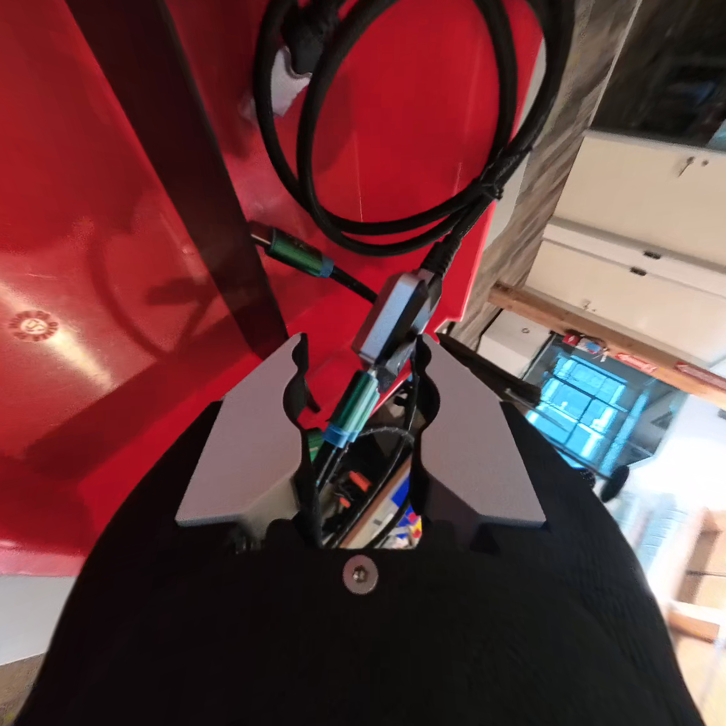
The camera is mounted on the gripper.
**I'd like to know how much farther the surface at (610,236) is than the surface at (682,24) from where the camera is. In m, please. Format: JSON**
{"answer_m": 1.23}

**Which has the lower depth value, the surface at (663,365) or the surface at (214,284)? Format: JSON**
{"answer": "surface at (214,284)"}

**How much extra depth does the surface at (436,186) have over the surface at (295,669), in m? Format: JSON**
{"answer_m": 0.15}

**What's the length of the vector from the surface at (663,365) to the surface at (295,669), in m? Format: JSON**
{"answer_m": 3.74}

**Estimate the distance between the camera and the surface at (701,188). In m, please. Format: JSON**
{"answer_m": 2.72}

